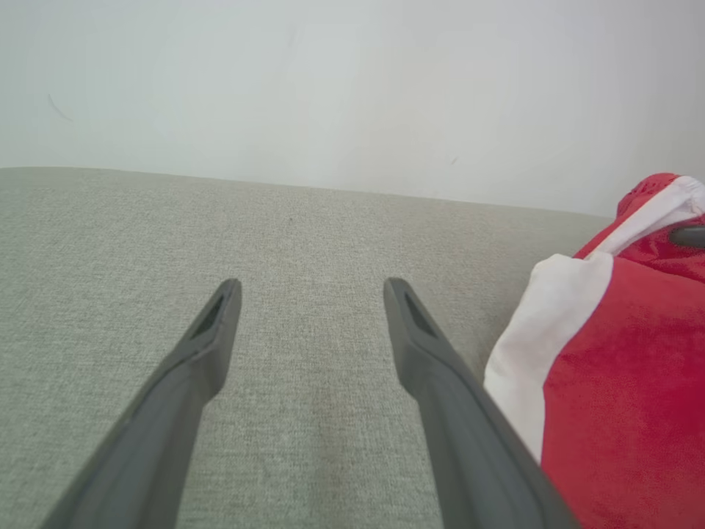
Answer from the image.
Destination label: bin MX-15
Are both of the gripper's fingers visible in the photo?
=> Yes, both are visible.
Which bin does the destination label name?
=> Bin MX-15
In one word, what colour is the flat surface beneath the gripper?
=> Grey
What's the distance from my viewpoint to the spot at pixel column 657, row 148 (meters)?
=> Roughly 0.579 meters.
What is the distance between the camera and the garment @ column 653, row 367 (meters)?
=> Roughly 0.179 meters.
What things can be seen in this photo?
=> Two dark gripper fingers, a red and white fabric item, a grey surface and a pale wall.
